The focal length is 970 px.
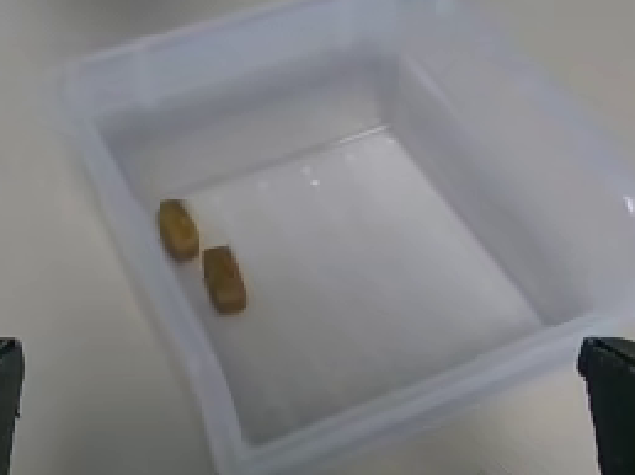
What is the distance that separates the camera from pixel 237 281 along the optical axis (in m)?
0.23

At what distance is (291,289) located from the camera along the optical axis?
0.24 metres

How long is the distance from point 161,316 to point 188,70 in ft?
0.30

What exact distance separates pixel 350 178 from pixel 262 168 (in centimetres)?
2.4

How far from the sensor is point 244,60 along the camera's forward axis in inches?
11.55

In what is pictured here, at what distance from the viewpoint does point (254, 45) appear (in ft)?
0.97

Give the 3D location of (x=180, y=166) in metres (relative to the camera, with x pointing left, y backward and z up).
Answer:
(0.038, -0.267, 0.019)

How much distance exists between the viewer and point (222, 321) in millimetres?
232

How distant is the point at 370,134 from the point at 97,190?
0.08 meters

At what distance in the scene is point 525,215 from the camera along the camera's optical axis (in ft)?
0.85

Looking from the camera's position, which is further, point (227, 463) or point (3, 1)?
point (3, 1)

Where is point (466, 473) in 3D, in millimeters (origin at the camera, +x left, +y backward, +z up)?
(-32, -210, -51)

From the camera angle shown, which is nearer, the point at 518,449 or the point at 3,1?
the point at 518,449

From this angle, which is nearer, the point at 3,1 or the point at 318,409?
the point at 318,409

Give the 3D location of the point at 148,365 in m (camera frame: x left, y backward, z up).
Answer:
(0.040, -0.224, -0.030)

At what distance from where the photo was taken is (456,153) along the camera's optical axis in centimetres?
27.3

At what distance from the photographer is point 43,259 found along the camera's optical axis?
24.5 centimetres

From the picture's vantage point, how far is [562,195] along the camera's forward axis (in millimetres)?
259

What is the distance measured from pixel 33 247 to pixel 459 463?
0.393ft

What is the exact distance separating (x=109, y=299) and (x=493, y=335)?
0.09 metres

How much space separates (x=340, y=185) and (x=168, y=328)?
0.222 ft
